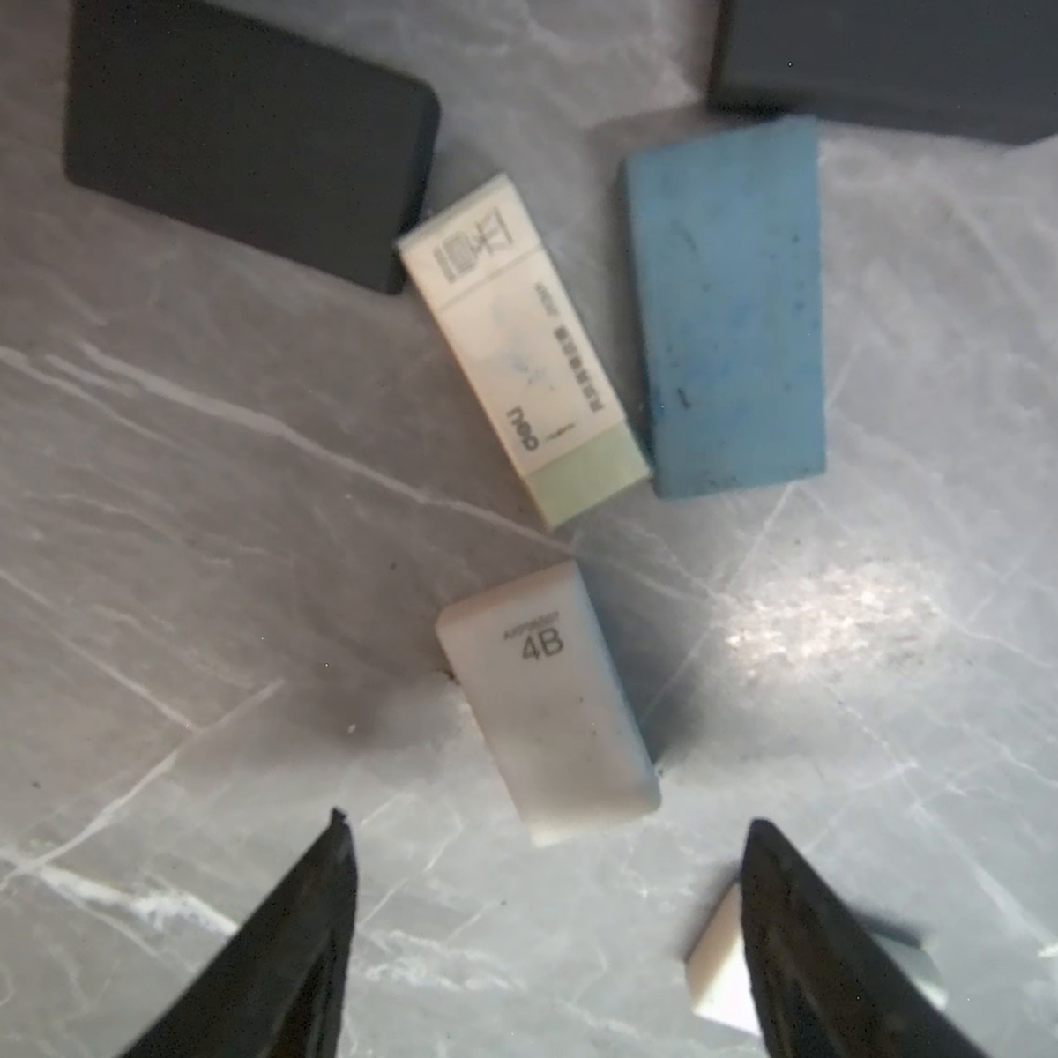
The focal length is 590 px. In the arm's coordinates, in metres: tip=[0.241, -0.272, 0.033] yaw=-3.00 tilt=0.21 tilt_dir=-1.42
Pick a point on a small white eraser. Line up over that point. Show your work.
Small white eraser: at (716, 971)
Where the gripper would land: (554, 812)
Error right in the image: about 0.031 m
Error up in the image: about -0.036 m
Image right, in the arm's axes = (cos(yaw), sin(yaw)) = (cos(-3.00), sin(-3.00)) = (-0.990, -0.141)
Image up, in the arm's axes = (-sin(yaw), cos(yaw)) = (0.141, -0.990)
Move = error right * image right + error up * image up = 0.031 * (-0.990, -0.141) + (-0.036) * (0.141, -0.990) = (-0.036, 0.031) m
New position = tip + move = (0.241, -0.272) + (-0.036, 0.031) = (0.205, -0.241) m
Length of the move = sqrt((-0.036)^2 + 0.031^2) = 0.048 m
Already lined up (within 0.02 m)? 0.048 >= 0.02, so no
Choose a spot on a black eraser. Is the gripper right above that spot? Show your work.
Black eraser: at (249, 137)
Where the gripper would land: (554, 812)
Error right in the image: about -0.038 m
Error up in the image: about 0.098 m
Image right, in the arm's axes = (cos(yaw), sin(yaw)) = (cos(-3.00), sin(-3.00)) = (-0.990, -0.141)
Image up, in the arm's axes = (-sin(yaw), cos(yaw)) = (0.141, -0.990)
Move = error right * image right + error up * image up = -0.038 * (-0.990, -0.141) + 0.098 * (0.141, -0.990) = (0.051, -0.092) m
New position = tip + move = (0.241, -0.272) + (0.051, -0.092) = (0.292, -0.364) m
Length of the move = sqrt(0.051^2 + (-0.092)^2) = 0.105 m
Lined up (within 0.02 m)? 0.105 >= 0.02, so no
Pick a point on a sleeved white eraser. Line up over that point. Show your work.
Sleeved white eraser: at (522, 349)
Where the gripper would land: (554, 812)
Error right in the image: about -0.004 m
Error up in the image: about 0.073 m
Image right, in the arm's axes = (cos(yaw), sin(yaw)) = (cos(-3.00), sin(-3.00)) = (-0.990, -0.141)
Image up, in the arm's axes = (-sin(yaw), cos(yaw)) = (0.141, -0.990)
Move = error right * image right + error up * image up = -0.004 * (-0.990, -0.141) + 0.073 * (0.141, -0.990) = (0.014, -0.072) m
New position = tip + move = (0.241, -0.272) + (0.014, -0.072) = (0.255, -0.344) m
Length of the move = sqrt(0.014^2 + (-0.072)^2) = 0.073 m
Already lined up (within 0.02 m)? 0.073 >= 0.02, so no
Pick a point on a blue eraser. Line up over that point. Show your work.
Blue eraser: at (729, 311)
Where the gripper would land: (554, 812)
Error right in the image: about 0.024 m
Error up in the image: about 0.078 m
Image right, in the arm's axes = (cos(yaw), sin(yaw)) = (cos(-3.00), sin(-3.00)) = (-0.990, -0.141)
Image up, in the arm's axes = (-sin(yaw), cos(yaw)) = (0.141, -0.990)
Move = error right * image right + error up * image up = 0.024 * (-0.990, -0.141) + 0.078 * (0.141, -0.990) = (-0.013, -0.081) m
New position = tip + move = (0.241, -0.272) + (-0.013, -0.081) = (0.228, -0.353) m
Length of the move = sqrt((-0.013)^2 + (-0.081)^2) = 0.082 m
Already lined up (within 0.02 m)? 0.082 >= 0.02, so no
